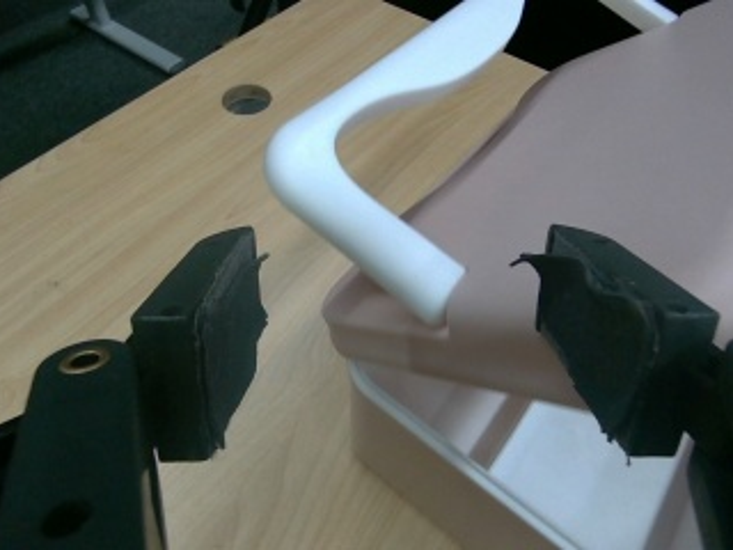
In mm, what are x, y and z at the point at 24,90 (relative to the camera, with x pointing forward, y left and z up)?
(1508, 1043, 562)

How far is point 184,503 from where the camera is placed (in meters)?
0.289

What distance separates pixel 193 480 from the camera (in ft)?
0.975

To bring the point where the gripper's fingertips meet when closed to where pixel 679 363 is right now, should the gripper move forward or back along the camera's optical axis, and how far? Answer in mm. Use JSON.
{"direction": "back", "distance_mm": 34}

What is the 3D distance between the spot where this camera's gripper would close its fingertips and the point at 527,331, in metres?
0.044

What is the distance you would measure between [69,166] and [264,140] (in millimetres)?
173

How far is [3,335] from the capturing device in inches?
13.63

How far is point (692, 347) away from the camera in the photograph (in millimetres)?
73

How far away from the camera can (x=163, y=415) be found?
0.252 ft

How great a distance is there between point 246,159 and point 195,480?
0.279 meters

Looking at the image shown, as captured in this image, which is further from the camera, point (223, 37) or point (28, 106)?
point (223, 37)

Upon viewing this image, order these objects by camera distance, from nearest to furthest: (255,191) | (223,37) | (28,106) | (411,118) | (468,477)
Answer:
(468,477) → (255,191) → (411,118) → (28,106) → (223,37)

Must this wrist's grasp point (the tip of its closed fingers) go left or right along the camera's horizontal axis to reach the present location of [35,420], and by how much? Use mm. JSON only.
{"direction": "left", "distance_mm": 45}

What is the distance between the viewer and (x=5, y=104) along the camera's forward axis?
57.86 inches

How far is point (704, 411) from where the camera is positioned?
0.072m

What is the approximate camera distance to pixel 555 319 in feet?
0.325

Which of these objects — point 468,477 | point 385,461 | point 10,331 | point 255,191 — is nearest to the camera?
point 468,477

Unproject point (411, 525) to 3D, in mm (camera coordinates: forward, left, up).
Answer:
(289, -26, -146)

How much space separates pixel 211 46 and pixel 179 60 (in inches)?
5.61

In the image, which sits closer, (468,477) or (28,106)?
(468,477)

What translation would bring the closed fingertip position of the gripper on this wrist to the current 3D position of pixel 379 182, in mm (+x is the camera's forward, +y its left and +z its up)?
(341, -6, 79)

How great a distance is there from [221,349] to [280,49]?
1.796 ft

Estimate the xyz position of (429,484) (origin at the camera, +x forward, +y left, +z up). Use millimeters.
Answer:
(249, -32, -105)

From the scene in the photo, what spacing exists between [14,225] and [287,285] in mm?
231

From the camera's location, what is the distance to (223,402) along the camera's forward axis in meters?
0.083

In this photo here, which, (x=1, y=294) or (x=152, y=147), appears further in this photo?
(x=152, y=147)

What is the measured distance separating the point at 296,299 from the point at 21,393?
7.45 inches
